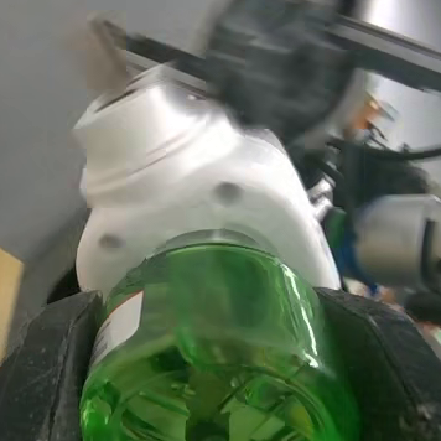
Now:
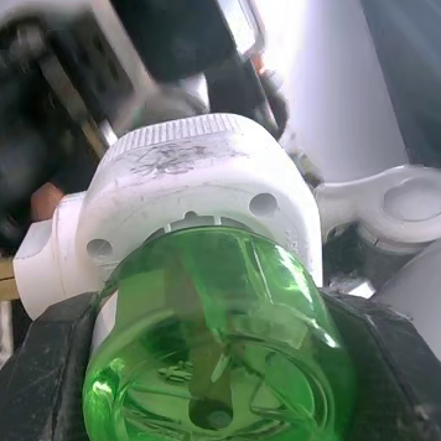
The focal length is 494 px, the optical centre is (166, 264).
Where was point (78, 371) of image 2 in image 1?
on the gripper
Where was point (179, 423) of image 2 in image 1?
moved
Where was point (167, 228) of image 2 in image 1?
moved
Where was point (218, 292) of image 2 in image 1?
moved
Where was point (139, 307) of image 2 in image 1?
moved
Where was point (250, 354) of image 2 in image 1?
moved
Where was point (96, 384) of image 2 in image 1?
on the gripper
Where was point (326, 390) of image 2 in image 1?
on the gripper
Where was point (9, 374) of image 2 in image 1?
on the gripper
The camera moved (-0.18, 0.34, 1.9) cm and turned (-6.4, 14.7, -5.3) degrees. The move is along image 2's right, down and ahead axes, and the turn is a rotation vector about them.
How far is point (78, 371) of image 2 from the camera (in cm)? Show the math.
Same point in image 1: it moves with the camera, so can't triangulate
Estimated depth ~ 7.2 cm
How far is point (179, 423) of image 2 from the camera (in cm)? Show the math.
Same point in image 1: it moved, so can't triangulate
Estimated depth ~ 7.7 cm
